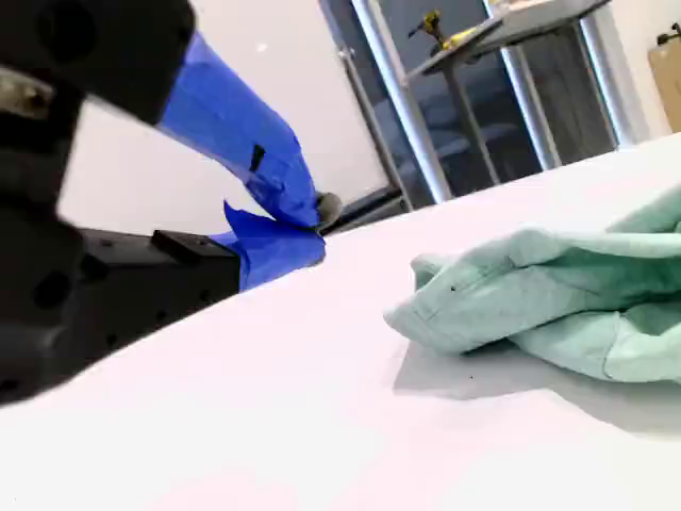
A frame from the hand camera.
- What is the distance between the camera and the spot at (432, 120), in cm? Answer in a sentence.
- The camera is separated from the spot at (432, 120) by 184 cm.
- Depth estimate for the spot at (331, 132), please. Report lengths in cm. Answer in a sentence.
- In this image, the depth of the spot at (331, 132) is roughly 101 cm.
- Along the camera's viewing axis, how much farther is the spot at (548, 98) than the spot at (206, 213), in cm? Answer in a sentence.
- How much farther the spot at (548, 98) is than the spot at (206, 213) from the camera: 108 cm.
